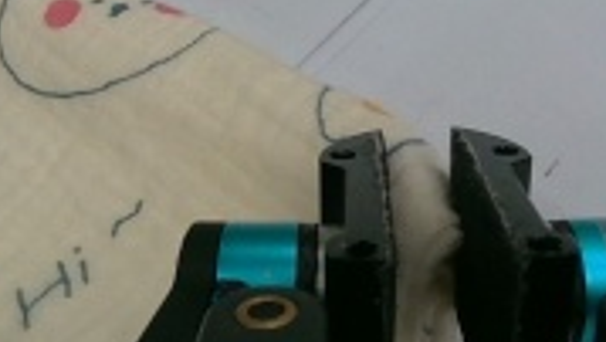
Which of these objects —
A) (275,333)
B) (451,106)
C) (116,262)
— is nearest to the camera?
(275,333)

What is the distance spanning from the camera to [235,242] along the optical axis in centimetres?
8.3

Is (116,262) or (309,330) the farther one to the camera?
(116,262)

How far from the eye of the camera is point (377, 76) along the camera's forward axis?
15.9 cm

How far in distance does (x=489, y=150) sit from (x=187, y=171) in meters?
0.052

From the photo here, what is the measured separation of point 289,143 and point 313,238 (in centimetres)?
3.5

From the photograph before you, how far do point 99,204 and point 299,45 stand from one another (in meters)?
0.063

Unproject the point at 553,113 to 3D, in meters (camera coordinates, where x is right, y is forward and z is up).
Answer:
(0.050, 0.143, 0.011)

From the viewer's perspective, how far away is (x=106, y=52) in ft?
0.468

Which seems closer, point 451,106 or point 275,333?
point 275,333

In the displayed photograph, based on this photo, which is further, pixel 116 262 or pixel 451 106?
pixel 451 106

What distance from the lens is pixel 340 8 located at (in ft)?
0.562

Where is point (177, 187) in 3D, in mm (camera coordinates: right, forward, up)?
(-20, 123, -3)

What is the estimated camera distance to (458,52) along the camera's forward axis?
156mm

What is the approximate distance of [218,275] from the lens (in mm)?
81

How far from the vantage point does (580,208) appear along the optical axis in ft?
0.434

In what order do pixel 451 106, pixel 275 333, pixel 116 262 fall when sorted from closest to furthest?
pixel 275 333 → pixel 116 262 → pixel 451 106

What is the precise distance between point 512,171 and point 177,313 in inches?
1.71

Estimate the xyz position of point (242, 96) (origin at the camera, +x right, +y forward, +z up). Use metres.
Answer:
(-0.010, 0.124, 0.012)

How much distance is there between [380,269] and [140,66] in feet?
0.259

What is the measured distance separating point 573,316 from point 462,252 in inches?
0.91

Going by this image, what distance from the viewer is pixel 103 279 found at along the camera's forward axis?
11.9 cm

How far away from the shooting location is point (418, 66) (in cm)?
15.7
